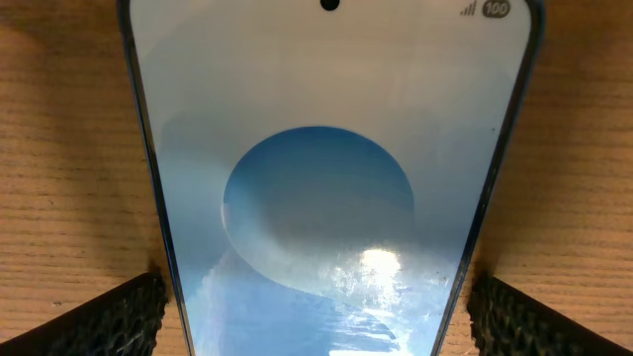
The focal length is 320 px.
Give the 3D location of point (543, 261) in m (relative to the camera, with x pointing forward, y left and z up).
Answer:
(0.090, -0.063, -0.023)

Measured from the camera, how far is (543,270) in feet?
0.299

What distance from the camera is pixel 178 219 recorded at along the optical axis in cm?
7.6

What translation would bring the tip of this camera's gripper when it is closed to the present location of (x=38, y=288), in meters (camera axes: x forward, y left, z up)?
(0.001, 0.084, 0.000)

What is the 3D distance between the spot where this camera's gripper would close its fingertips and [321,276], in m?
0.015

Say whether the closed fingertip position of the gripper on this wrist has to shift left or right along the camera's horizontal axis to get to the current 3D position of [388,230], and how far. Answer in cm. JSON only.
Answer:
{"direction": "right", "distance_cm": 1.7}

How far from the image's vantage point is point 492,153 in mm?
67

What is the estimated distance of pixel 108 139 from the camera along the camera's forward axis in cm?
7.5

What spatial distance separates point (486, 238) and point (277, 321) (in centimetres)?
6.2

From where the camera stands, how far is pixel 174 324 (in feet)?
0.337

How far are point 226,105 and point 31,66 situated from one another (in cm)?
4.4

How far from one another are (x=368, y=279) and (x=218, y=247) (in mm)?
39

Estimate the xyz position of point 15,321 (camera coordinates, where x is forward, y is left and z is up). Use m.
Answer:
(0.103, 0.098, -0.046)

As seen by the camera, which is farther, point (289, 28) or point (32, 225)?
point (32, 225)

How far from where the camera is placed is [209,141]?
0.221 feet

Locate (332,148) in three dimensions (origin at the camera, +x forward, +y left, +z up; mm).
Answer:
(67, -3, 6)

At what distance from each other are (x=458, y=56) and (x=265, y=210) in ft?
0.167

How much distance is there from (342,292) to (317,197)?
2.9cm

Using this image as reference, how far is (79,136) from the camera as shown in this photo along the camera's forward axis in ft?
0.246

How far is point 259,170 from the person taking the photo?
0.230ft

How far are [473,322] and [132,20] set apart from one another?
0.113 metres

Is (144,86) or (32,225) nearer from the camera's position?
(144,86)

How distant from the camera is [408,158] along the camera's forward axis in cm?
6.8
